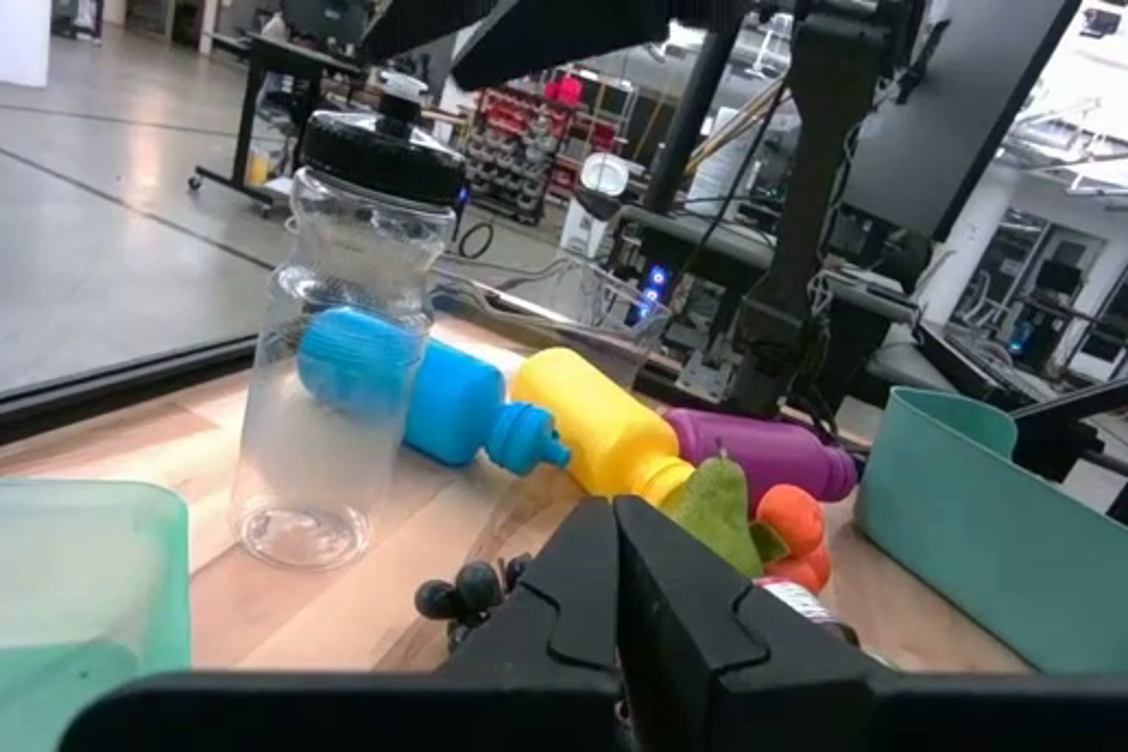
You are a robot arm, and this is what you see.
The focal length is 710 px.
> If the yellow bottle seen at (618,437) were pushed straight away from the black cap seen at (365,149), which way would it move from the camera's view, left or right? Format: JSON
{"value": "right"}
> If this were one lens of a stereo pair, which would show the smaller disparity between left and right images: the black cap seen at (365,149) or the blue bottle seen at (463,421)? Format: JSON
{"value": "the blue bottle"}
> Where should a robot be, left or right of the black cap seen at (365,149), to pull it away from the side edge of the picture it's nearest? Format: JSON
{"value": "right"}
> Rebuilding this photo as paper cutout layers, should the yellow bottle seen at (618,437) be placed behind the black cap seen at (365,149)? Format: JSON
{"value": "yes"}
